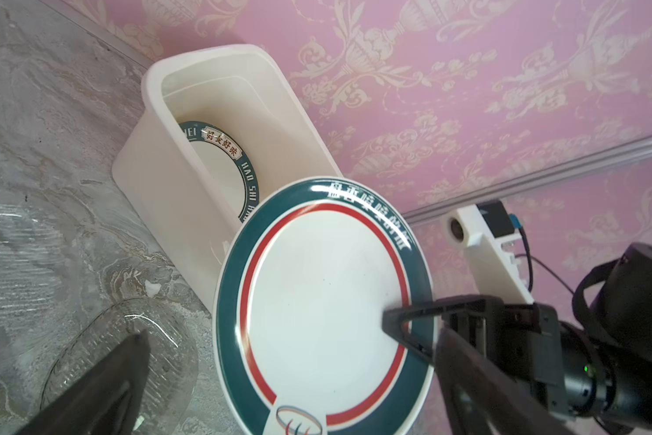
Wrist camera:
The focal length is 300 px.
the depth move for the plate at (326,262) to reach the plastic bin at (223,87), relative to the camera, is farther
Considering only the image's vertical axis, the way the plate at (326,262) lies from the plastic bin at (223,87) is down.
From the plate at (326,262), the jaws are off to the left as seen in the photo.
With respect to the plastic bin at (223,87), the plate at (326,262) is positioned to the right in the frame.
